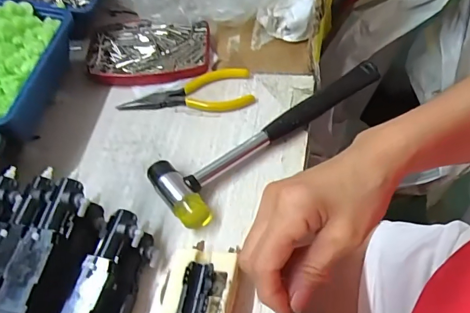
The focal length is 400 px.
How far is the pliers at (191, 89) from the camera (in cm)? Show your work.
Edges: (117, 108), (255, 99)
Actual span across the view: about 13.2 cm
Apparent span = sqrt((255 - 117)^2 + (108 - 99)^2) = 138 px
Distance from the camera = focal length * actual span / apparent span = 400 * 13.2 / 138 = 38.3 cm
